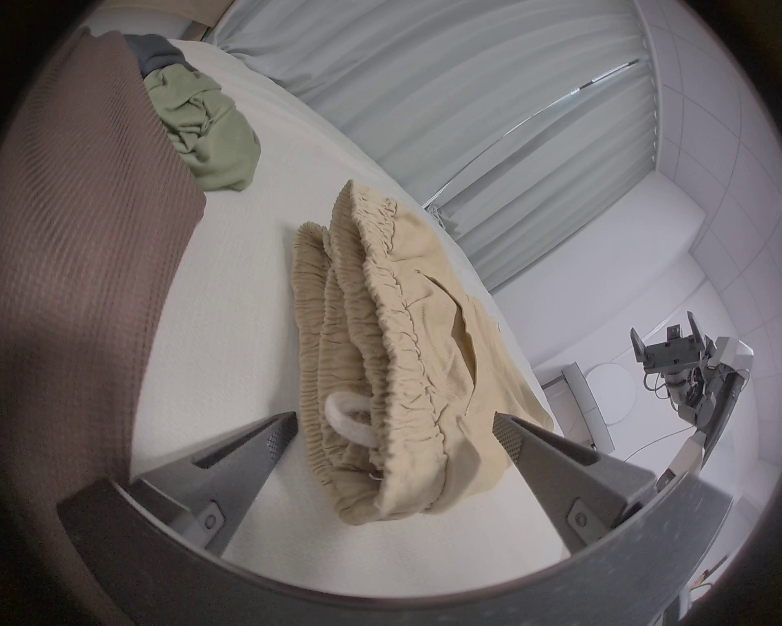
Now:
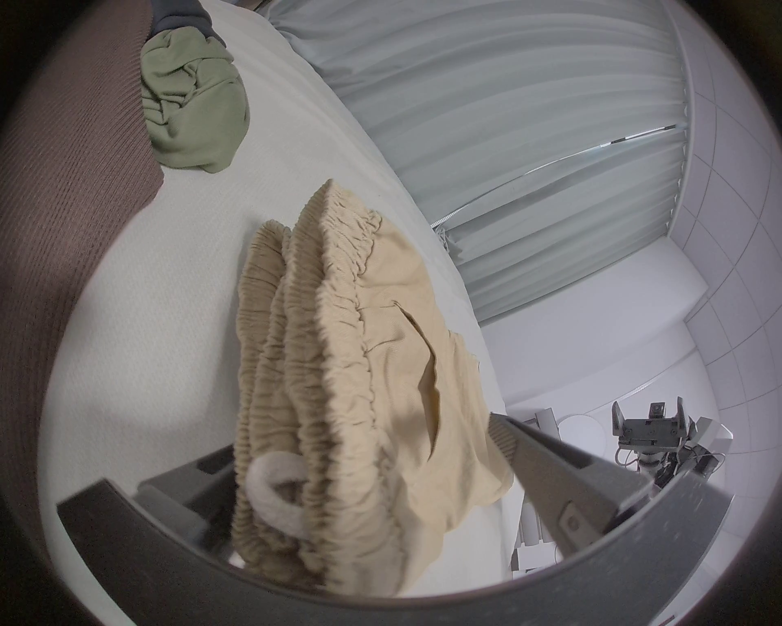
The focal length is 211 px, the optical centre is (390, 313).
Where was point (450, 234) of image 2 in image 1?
[442, 210]
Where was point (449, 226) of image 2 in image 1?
[440, 203]
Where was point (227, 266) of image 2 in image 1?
[281, 265]
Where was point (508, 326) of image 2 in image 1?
[517, 289]
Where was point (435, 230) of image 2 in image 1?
[427, 210]
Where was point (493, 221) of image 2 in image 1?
[482, 189]
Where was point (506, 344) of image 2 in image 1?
[520, 308]
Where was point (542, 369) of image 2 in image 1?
[560, 326]
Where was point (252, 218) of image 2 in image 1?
[284, 225]
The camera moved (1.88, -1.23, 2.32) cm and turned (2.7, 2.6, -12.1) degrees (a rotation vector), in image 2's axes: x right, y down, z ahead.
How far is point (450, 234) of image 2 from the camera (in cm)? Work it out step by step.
In image 1: (442, 210)
Lens distortion: too large to triangulate
Depth by eye ≈ 132.8 cm
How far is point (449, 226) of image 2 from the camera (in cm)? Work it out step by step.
In image 1: (440, 203)
Lens distortion: too large to triangulate
Depth by eye ≈ 127.7 cm
